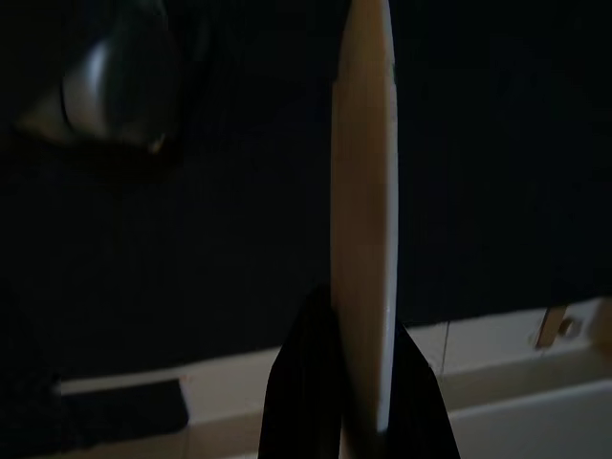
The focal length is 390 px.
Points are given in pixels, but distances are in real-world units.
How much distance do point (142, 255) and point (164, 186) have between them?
122 millimetres

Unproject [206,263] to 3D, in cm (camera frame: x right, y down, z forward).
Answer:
(-16.2, 6.2, 62.1)

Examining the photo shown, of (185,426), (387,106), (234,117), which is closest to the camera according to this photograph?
(387,106)

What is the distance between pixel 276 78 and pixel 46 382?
0.662 metres

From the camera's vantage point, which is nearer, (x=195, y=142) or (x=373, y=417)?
(x=373, y=417)

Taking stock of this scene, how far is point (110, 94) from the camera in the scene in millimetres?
290

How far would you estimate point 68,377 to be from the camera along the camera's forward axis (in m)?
0.689

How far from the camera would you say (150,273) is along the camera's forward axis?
0.617m

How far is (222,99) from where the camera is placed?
52.5 centimetres

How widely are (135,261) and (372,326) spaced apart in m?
0.611

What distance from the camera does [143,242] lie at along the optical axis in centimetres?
59.5

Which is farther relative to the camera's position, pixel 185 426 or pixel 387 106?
pixel 185 426

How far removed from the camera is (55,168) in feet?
1.739

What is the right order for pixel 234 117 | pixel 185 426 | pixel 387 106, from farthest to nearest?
1. pixel 185 426
2. pixel 234 117
3. pixel 387 106

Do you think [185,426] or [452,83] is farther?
[185,426]

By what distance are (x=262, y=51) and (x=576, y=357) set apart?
883 mm

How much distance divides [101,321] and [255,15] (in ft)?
1.760

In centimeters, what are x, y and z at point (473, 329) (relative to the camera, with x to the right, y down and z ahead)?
(33.7, 21.1, 77.5)

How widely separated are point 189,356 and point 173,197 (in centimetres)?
30.8

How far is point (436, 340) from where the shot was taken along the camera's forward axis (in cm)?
77.1

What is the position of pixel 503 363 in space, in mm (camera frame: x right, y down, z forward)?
(424, 300, 827)

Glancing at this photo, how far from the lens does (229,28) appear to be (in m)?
0.489

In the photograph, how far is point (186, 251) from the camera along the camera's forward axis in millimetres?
609
